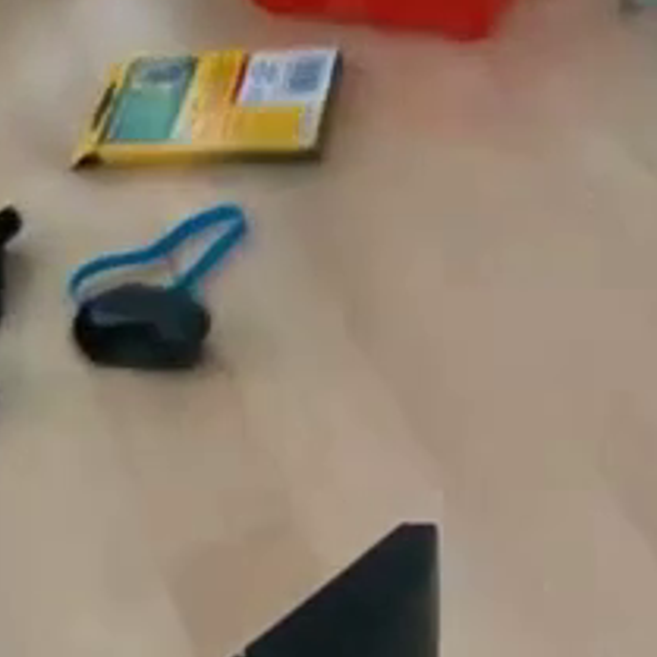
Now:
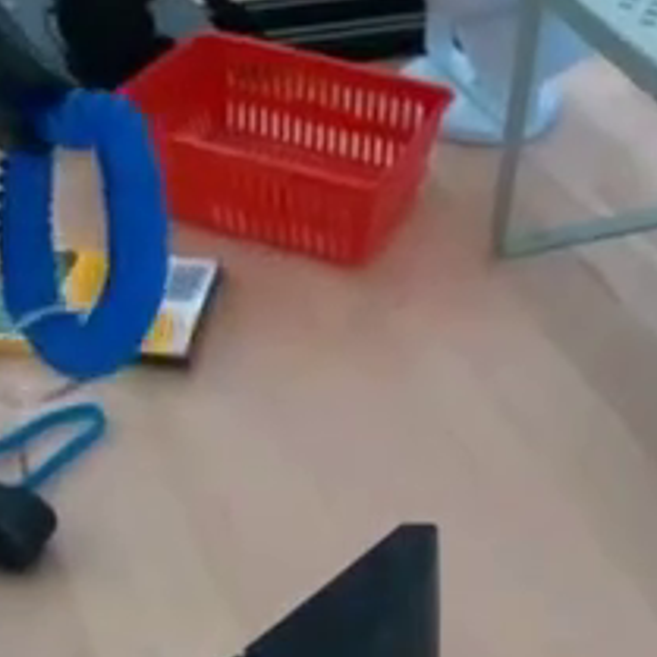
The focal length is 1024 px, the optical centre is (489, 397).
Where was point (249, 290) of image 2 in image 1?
[373, 76]
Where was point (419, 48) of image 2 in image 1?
out of view
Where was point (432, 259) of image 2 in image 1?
[558, 21]
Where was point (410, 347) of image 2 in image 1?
[543, 115]
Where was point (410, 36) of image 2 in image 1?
out of view
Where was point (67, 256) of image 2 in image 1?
[190, 61]
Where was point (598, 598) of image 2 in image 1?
out of view
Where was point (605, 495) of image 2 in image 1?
out of view
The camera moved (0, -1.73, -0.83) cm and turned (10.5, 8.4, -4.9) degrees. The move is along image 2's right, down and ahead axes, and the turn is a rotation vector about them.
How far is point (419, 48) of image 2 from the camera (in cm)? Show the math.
Match in image 1: out of view, so can't triangulate
Depth by eye ≈ 69.8 cm
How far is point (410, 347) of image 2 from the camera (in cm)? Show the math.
Match in image 1: (543, 115)
Lens distortion: small
Corrected for the turn = (543, 115) rotated by (-10.5, -8.4, 4.9) degrees = (408, 308)
Disparity in y = 308 − 347 = -39 px
Pixels from centre = 308 − 397 = -89 px
Depth = (focal length × move down − pixels from centre × move ahead) ÷ disparity = (1024 × (-1.73) − (-89) × (-0.83)) ÷ (-39) = (-1771.52 − 73.87) ÷ (-39) = -1845.39 ÷ (-39) = 47.3 cm
